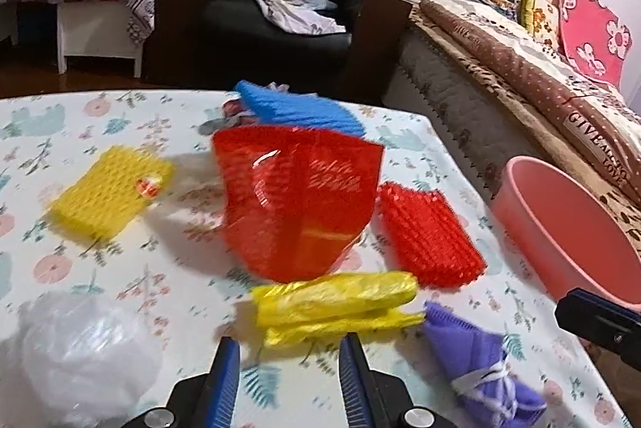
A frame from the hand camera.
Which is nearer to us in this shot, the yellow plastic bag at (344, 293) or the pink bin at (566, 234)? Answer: The yellow plastic bag, it seems.
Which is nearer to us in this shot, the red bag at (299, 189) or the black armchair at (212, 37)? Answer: The red bag, it seems.
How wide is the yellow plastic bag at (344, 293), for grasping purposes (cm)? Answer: Roughly 2.2 centimetres.
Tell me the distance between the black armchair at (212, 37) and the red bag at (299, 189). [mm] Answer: Around 1225 millimetres, point to point.
